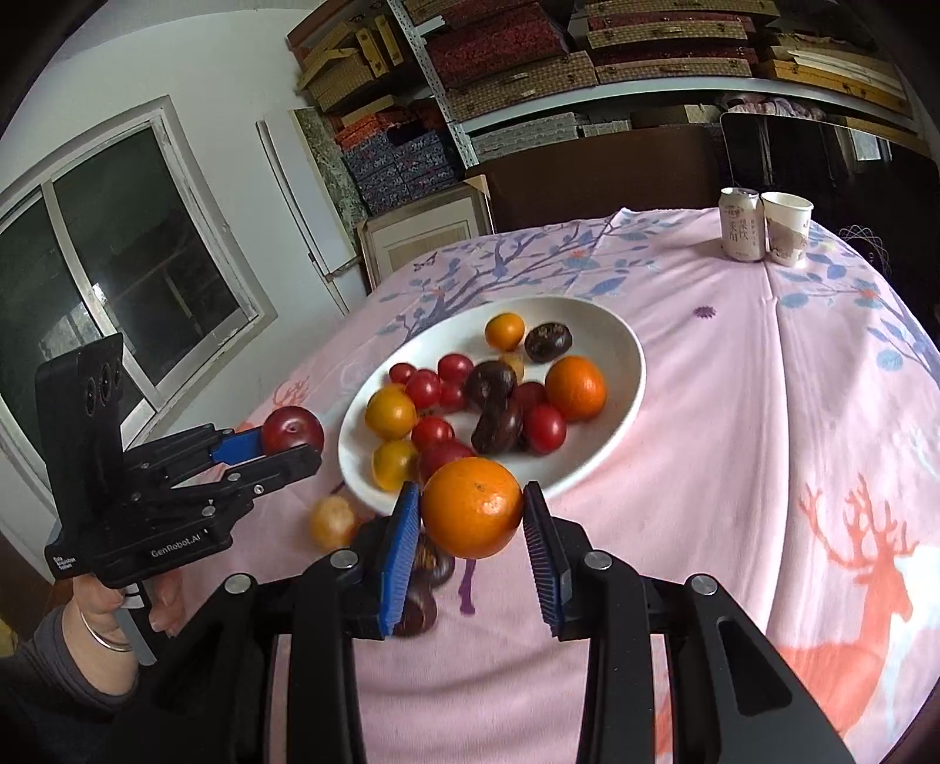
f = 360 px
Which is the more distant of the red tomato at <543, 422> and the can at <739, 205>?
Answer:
the can
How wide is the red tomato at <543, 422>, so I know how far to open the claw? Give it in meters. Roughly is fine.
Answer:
0.03 meters, roughly.
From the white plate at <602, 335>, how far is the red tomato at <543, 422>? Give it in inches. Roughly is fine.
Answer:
roughly 4 inches
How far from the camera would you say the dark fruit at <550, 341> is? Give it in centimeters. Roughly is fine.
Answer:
The dark fruit at <550, 341> sits about 30 centimeters away.
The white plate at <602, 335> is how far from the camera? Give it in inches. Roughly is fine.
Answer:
Around 11 inches.
